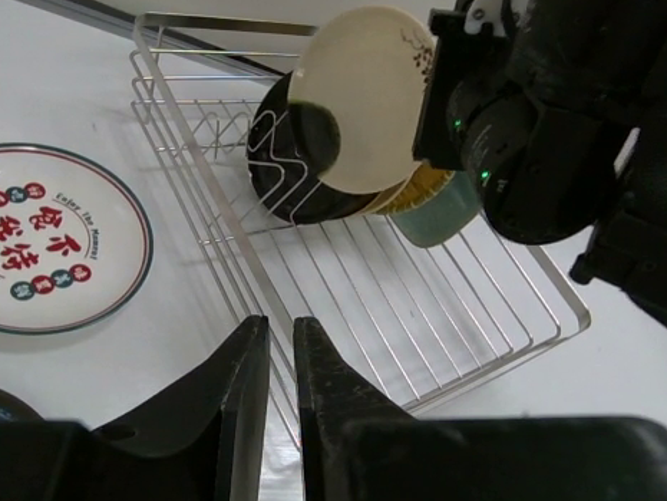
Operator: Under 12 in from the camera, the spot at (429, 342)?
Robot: No.
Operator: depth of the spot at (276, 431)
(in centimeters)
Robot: 43.1 cm.
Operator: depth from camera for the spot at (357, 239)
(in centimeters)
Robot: 60.6 cm.
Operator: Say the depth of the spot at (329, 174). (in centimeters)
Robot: 48.8 cm.
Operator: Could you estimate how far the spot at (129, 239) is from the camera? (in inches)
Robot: 18.0 in.
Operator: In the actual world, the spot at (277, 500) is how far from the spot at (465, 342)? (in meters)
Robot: 0.273 m.
